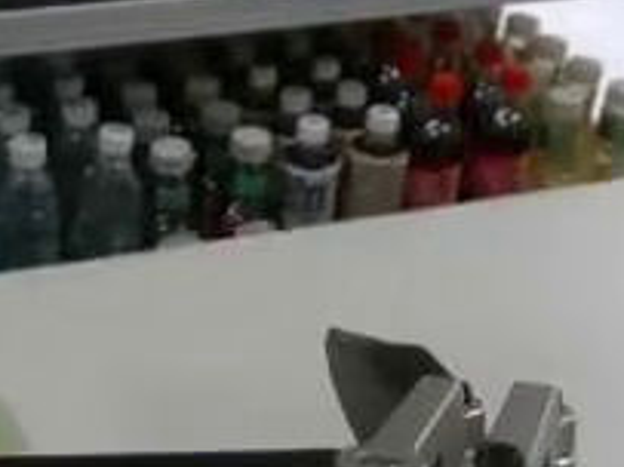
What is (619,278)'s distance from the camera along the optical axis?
0.428m

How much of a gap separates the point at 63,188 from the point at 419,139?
0.349 m

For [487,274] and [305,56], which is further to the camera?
[305,56]

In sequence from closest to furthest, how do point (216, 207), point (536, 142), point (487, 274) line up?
point (487, 274)
point (216, 207)
point (536, 142)

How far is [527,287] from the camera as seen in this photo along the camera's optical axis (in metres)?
0.414

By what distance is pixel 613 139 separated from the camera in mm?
1145

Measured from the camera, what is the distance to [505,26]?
123.8 cm

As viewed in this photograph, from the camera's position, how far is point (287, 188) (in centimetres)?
97.5

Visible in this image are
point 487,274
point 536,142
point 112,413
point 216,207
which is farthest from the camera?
point 536,142

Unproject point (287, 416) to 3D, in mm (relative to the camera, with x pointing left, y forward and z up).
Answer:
(9, 333, -57)

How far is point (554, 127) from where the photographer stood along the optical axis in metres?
1.095

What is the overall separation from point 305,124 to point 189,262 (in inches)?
23.25

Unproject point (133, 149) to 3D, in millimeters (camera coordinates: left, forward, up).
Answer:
(169, 951, 80)

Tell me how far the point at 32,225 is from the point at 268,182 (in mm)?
227

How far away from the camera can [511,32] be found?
121.9 centimetres

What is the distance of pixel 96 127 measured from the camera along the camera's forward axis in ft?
3.096

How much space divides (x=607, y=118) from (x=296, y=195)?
367 millimetres

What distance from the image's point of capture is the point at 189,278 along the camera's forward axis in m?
0.390

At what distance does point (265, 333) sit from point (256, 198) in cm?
60.5

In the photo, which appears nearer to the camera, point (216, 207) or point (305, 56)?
point (216, 207)

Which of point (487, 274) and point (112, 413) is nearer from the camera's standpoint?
point (112, 413)

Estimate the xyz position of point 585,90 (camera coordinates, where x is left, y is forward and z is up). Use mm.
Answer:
(-277, 1124, 151)

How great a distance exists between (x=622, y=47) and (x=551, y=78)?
2.534ft
